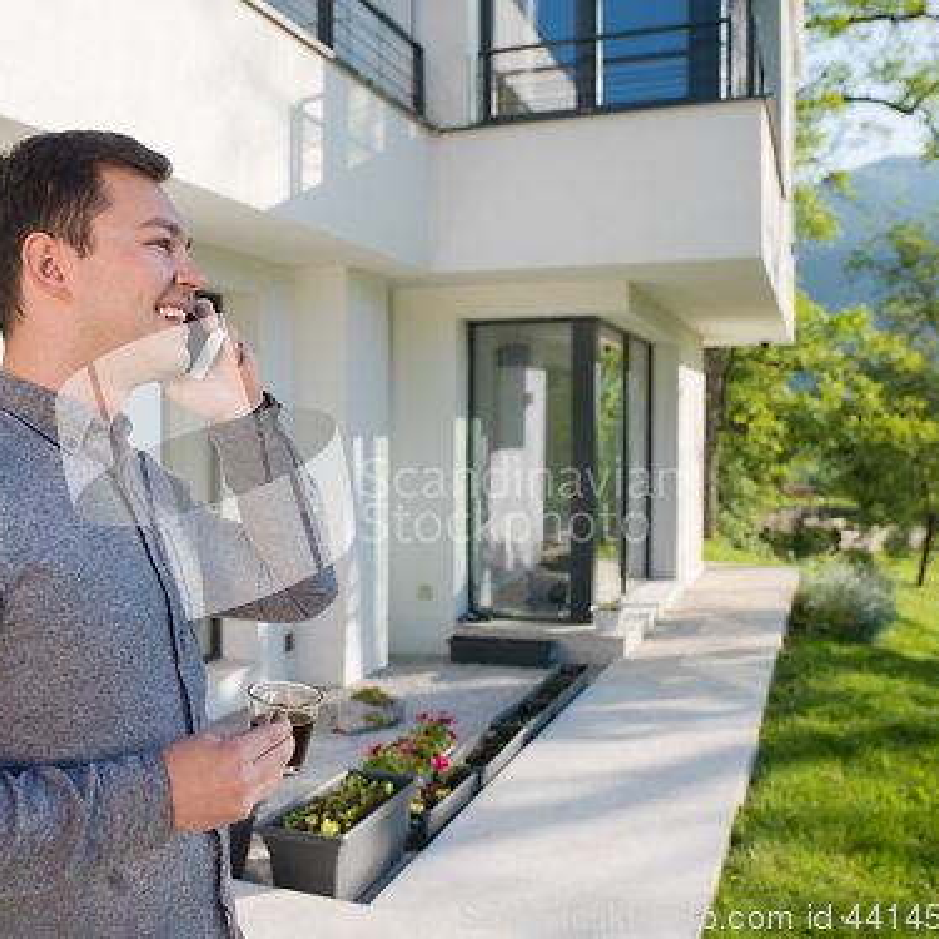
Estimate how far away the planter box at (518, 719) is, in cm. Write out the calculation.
Opposite edges: (494, 722), (554, 715)
Actual span ≈ 32.4 cm
Span in the image = √((554 − 494)² + (722 − 715)²) = 60 px
Focal length ≈ 990 px
Distance = focal length × actual span ÷ span in the image = 990 × 32.4 ÷ 60 = 534.6 cm
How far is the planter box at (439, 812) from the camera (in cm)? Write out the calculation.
Opposite edges: (476, 772), (405, 844)
Actual span ≈ 38.2 cm
Span in the image = √((476 − 405)² + (844 − 772)²) = 101 px
Distance = focal length × actual span ÷ span in the image = 990 × 38.2 ÷ 101 = 374.4 cm
